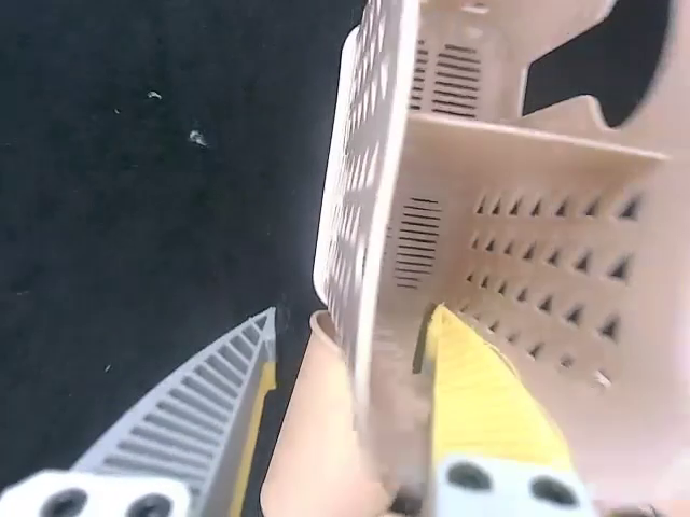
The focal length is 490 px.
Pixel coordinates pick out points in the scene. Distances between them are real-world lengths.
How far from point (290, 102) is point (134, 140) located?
79mm

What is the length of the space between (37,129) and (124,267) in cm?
7.9

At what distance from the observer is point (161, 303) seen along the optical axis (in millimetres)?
243

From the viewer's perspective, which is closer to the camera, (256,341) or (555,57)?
(256,341)

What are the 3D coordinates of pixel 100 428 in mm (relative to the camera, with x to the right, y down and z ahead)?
(-116, 88, 246)

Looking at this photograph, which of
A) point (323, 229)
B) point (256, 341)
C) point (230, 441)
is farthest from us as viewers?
point (323, 229)

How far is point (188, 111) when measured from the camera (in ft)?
0.794

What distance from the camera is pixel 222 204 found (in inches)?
9.58

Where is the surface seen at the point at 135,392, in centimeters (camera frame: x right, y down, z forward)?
(-9.8, 7.0, 24.5)

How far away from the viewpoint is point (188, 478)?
0.257ft

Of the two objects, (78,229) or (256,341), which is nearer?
(256,341)

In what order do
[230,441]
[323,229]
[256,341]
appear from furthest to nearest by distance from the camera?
1. [323,229]
2. [256,341]
3. [230,441]

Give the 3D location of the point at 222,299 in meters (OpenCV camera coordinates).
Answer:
(-0.055, 0.024, 0.245)

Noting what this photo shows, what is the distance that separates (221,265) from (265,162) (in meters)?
0.056

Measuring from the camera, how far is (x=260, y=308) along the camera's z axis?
0.806 ft

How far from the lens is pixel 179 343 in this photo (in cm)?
24.4

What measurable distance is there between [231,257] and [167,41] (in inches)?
4.34

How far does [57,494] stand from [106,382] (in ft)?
0.627

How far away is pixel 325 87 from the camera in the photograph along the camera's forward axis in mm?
245

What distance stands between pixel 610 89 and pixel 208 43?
0.675 feet

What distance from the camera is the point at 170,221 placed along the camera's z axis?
0.242m

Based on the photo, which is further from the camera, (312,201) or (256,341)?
(312,201)

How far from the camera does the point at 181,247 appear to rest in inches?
9.56
